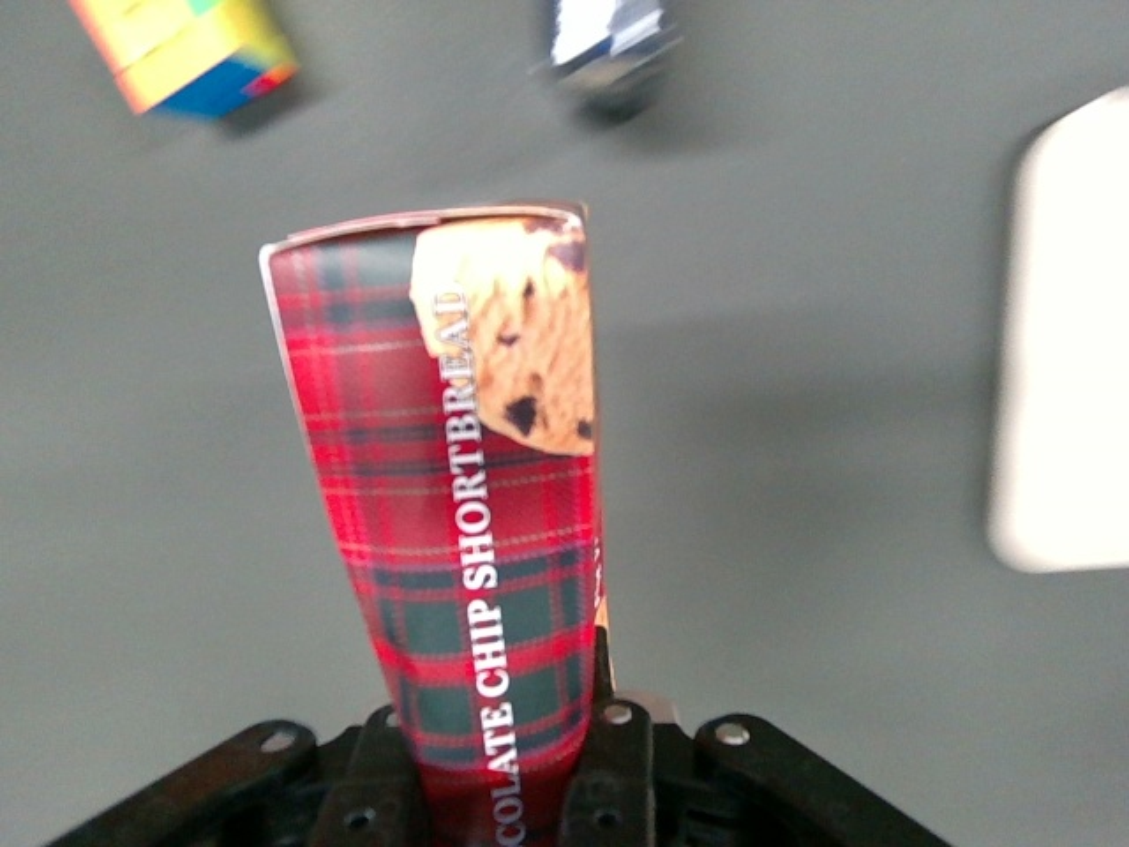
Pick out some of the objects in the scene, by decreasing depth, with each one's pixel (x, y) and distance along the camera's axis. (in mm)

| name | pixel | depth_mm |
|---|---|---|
| white rectangular object | [1061, 479] | 402 |
| colorful puzzle cube | [209, 59] | 317 |

